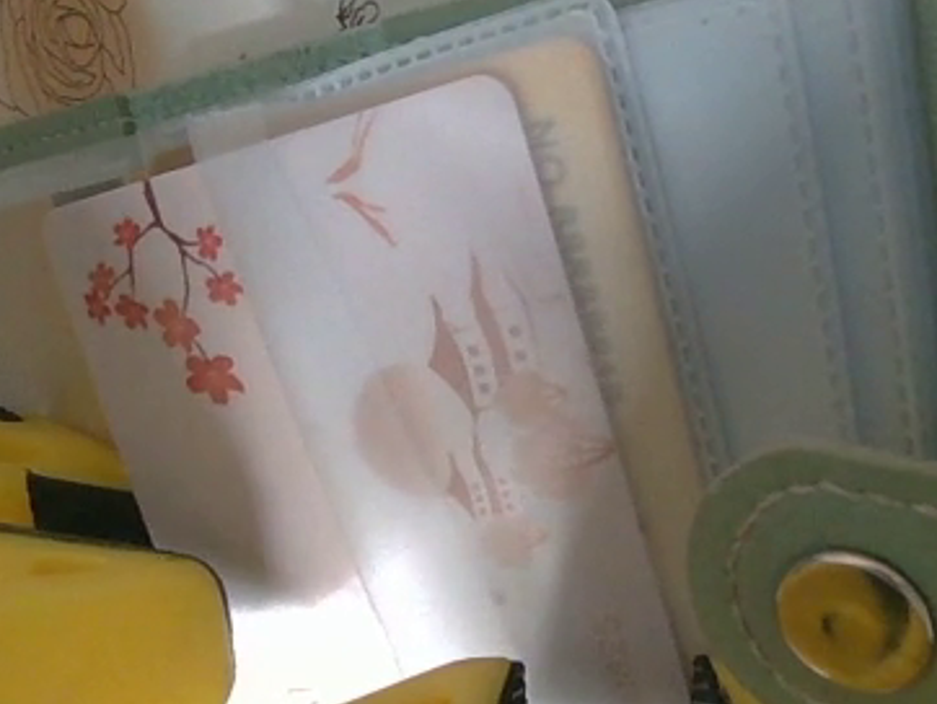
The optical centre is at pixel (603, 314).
Prompt: x, y, z in millimeters of the snap relative to the camera (x right, y down, z forward)?
Response: (16, 20, 67)

Prompt: Write the position of the white blossom card relative to the camera as x, y, z, in millimeters, using the axes x right, y down, z forward.
Response: (-20, 10, 92)

